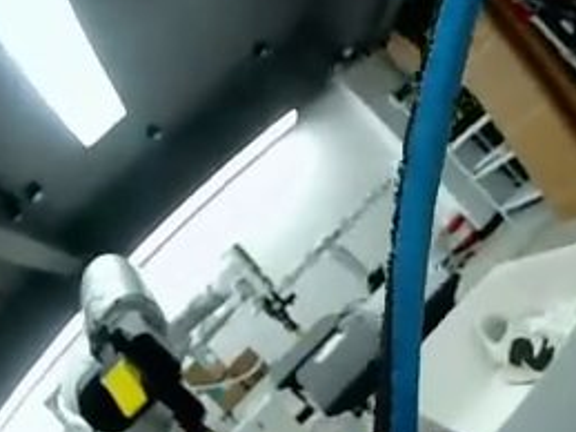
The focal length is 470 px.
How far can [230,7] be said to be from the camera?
402.1cm

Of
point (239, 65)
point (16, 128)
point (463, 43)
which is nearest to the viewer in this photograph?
point (463, 43)

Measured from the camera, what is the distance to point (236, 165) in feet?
16.24

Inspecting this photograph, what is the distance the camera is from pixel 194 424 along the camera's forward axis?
407 mm

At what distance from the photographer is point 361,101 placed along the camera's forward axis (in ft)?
17.16

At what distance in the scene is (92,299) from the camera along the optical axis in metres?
0.53

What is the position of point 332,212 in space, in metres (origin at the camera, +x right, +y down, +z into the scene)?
(0.462, -0.036, 4.923)

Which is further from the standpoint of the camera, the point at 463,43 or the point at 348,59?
the point at 348,59

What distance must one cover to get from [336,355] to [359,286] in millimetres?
2399

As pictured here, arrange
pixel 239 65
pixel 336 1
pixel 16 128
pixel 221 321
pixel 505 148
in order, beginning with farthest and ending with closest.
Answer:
1. pixel 239 65
2. pixel 336 1
3. pixel 505 148
4. pixel 16 128
5. pixel 221 321

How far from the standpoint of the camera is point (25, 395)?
14.065 feet

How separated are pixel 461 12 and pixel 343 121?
207.16 inches

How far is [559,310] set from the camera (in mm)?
550

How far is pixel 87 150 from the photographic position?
13.608 ft

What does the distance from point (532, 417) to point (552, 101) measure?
3.09 metres

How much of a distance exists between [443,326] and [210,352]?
381.0 cm

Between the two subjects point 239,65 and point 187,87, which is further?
point 239,65

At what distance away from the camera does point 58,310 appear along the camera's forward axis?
4631mm

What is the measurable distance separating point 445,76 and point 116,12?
11.729 ft

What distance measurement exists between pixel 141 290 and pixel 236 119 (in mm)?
4768

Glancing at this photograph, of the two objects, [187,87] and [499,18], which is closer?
[499,18]

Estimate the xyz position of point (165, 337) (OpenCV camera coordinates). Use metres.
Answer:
(-0.140, 0.129, 0.503)

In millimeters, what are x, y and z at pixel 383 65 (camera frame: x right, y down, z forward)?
(1049, -1789, 5305)
